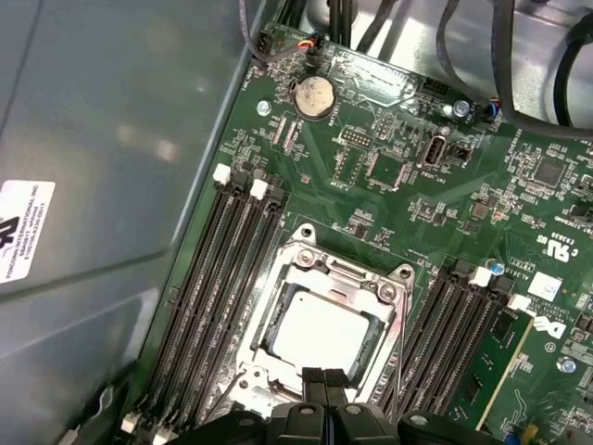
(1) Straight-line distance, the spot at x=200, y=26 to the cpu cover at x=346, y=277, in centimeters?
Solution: 13.2 centimetres
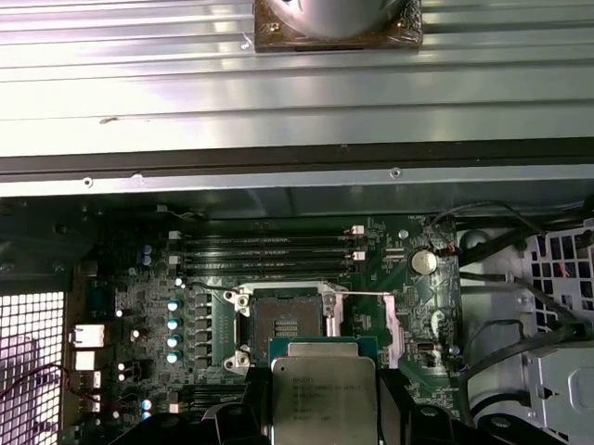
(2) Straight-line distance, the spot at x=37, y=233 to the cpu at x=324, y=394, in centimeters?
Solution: 18.6 centimetres
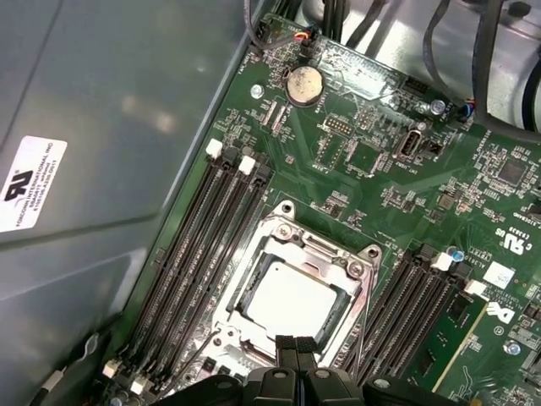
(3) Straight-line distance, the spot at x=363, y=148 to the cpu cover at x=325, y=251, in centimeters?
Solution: 6.2 centimetres
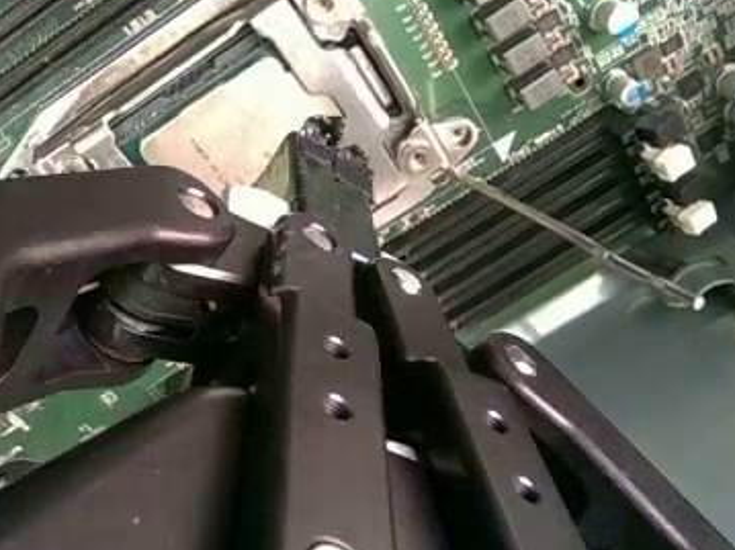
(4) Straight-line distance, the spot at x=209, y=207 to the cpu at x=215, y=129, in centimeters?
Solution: 7.2 centimetres
